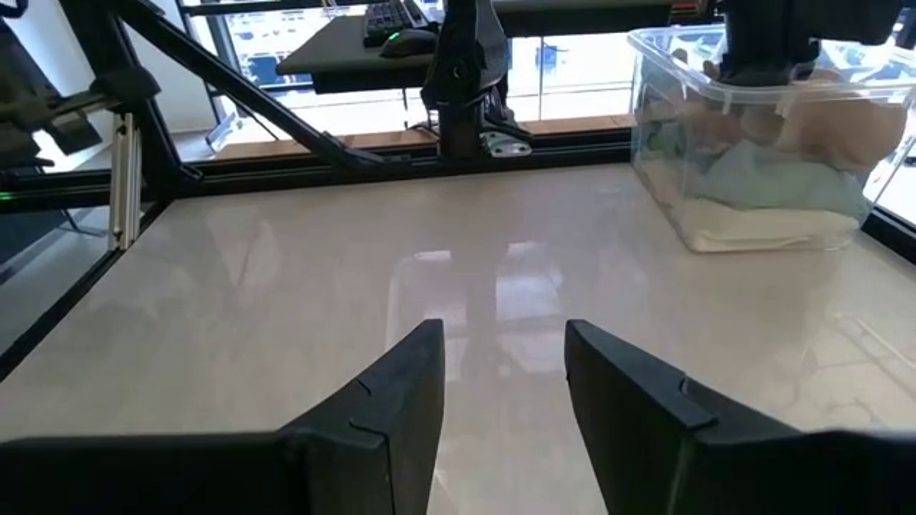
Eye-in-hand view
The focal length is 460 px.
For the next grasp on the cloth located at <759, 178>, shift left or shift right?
Right
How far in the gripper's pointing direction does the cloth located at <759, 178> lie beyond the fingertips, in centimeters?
About 27.7 cm
